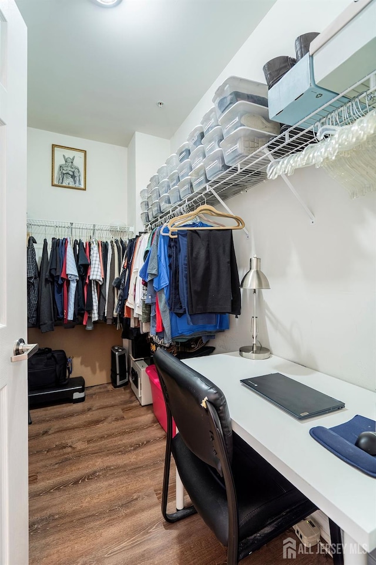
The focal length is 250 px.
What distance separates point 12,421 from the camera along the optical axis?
85 centimetres

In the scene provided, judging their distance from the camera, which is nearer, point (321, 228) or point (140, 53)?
point (321, 228)

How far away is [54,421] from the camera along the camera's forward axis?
7.41ft

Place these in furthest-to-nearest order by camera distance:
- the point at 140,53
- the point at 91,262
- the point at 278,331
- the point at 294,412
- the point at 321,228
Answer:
the point at 91,262 > the point at 140,53 > the point at 278,331 > the point at 321,228 > the point at 294,412

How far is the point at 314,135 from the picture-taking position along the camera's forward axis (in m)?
1.01

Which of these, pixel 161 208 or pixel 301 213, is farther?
pixel 161 208

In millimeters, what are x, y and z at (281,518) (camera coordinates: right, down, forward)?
(288, 729, 783)

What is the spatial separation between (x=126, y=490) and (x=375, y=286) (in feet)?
5.61

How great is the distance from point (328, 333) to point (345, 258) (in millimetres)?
352

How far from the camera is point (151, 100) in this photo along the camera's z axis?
7.73ft

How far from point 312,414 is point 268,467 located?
30cm

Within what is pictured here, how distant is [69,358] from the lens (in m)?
2.89

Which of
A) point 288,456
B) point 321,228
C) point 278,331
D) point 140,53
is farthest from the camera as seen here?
point 140,53

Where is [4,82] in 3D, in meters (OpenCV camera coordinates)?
(-0.61, -0.66, 0.84)

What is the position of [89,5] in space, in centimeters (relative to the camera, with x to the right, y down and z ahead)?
(-60, -168, 154)

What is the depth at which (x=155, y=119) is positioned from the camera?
264 cm

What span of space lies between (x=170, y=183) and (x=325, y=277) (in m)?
1.49

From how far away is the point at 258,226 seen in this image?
1637 mm

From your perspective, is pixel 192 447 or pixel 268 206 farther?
pixel 268 206

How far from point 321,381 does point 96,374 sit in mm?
2646

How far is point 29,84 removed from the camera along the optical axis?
7.15 feet

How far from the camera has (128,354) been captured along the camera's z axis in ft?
10.3

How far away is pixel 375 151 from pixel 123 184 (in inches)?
117
